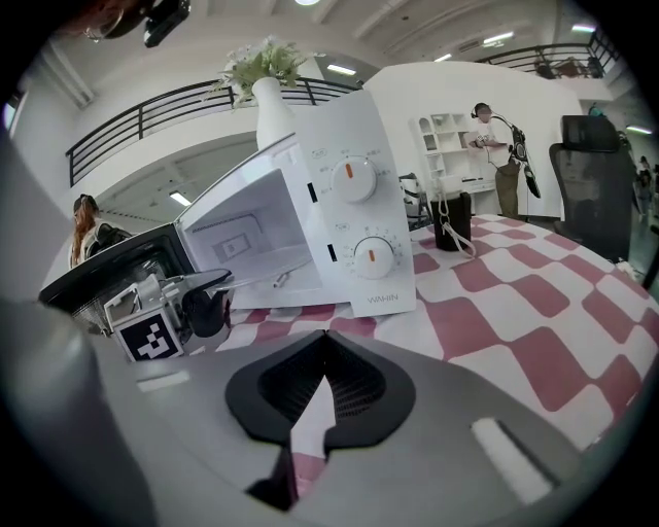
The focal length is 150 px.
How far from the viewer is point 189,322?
0.470ft

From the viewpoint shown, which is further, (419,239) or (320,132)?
(419,239)

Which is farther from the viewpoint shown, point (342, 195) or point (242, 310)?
point (242, 310)

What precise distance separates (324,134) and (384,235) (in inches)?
4.33

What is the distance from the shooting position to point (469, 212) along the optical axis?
0.780ft

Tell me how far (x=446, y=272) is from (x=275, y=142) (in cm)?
32.1

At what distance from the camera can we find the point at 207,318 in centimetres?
16.0

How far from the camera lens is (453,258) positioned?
25.4 cm

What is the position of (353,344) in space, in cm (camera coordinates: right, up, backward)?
(1.5, -5.0, -8.5)

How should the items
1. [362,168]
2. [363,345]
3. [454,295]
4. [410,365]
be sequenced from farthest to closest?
[454,295]
[362,168]
[363,345]
[410,365]

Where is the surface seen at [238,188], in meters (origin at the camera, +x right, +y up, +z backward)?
(-0.131, 0.103, -0.195)

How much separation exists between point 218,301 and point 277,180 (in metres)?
0.20

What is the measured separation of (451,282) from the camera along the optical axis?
20.5 cm

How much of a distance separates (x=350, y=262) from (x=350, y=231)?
3.5 centimetres

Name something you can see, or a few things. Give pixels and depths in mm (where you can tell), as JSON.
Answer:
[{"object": "small black container", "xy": [454, 220], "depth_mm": 252}, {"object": "microwave", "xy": [319, 217]}, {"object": "person", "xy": [504, 153]}]

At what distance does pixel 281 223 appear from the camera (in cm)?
49.3

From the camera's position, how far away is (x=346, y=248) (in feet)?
0.53

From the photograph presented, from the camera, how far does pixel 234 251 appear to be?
41.9cm
